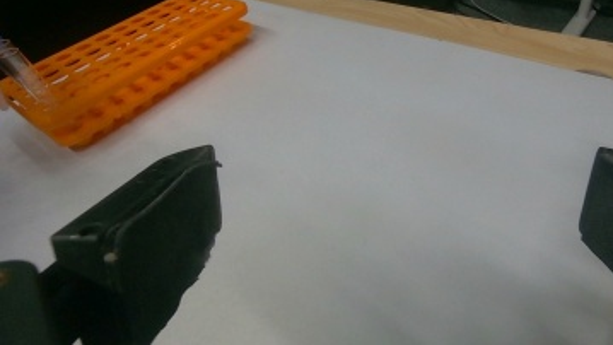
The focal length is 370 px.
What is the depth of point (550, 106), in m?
0.309
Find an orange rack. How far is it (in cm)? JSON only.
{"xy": [113, 74], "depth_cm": 35.7}
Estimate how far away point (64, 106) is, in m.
0.325
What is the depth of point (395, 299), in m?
0.213
